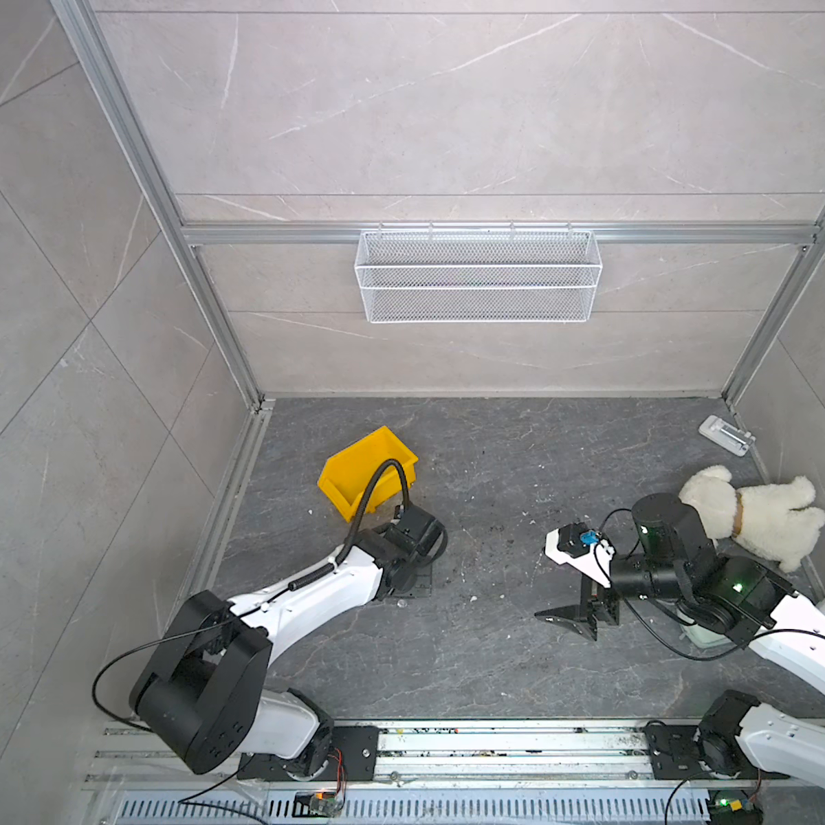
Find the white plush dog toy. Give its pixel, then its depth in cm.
(771, 521), 91.3 cm
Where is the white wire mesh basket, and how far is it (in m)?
(432, 281), 1.029 m
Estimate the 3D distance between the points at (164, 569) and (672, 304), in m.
1.137
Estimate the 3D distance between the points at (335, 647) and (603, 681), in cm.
45.3
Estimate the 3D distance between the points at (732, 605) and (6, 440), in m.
0.848
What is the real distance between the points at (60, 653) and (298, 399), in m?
0.691
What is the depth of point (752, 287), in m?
1.045
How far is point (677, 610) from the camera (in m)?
0.872
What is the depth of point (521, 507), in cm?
103.0
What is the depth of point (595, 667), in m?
0.834
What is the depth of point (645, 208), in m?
0.923
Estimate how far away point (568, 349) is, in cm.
116.9
